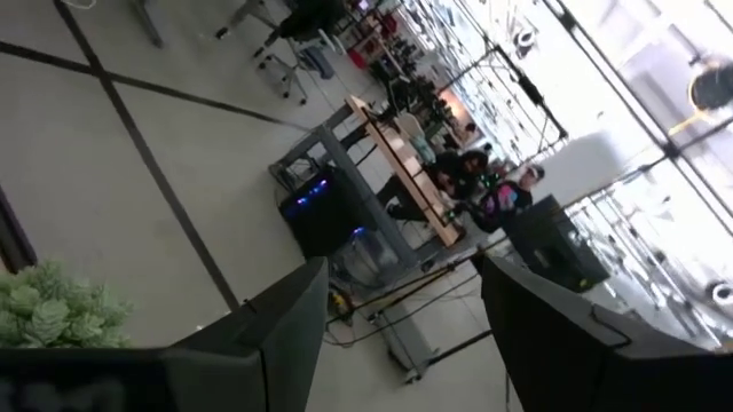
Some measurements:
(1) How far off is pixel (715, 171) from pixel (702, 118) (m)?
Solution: 0.46 meters
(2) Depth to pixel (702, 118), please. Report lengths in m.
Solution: 3.13 meters
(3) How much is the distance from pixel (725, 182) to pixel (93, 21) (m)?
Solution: 4.85 meters
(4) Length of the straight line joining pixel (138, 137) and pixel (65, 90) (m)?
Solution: 0.35 meters
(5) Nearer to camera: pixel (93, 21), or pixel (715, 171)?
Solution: pixel (93, 21)
